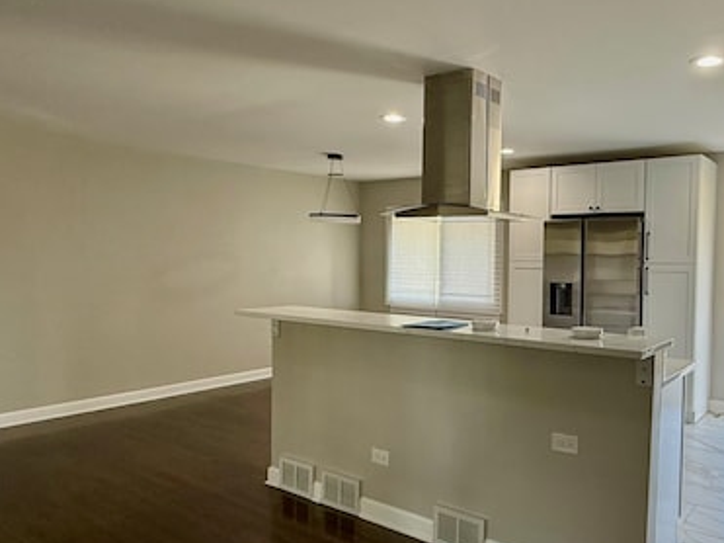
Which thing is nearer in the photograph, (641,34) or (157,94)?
(641,34)

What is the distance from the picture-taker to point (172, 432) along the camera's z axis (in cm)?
510

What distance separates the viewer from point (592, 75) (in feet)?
10.3

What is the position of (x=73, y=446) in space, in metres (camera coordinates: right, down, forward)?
(-2.13, 1.32, 4.80)

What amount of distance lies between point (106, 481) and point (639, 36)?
158 inches

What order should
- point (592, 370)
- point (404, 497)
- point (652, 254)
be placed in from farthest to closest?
point (652, 254) → point (404, 497) → point (592, 370)

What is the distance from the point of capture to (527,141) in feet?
16.5

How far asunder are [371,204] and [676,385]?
588 centimetres

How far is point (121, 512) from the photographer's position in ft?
11.6

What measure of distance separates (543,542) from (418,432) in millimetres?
847

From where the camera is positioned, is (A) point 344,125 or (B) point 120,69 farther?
(A) point 344,125

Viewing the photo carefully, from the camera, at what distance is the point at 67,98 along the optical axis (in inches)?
170

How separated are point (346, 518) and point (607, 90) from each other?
2.93m

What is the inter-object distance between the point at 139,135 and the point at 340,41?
3.16 m

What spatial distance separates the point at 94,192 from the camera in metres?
5.92

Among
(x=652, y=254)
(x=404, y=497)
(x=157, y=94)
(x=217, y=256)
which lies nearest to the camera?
(x=404, y=497)

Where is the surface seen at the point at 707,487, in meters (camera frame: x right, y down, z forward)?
(2.20, 1.38, 3.45)

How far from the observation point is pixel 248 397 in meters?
6.28

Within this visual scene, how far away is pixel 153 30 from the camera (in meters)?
2.92

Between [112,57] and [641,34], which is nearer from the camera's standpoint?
[641,34]

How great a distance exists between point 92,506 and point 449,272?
4701 mm

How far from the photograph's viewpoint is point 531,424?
2689 millimetres

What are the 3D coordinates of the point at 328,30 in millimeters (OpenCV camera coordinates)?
(-131, -1081, 2766)
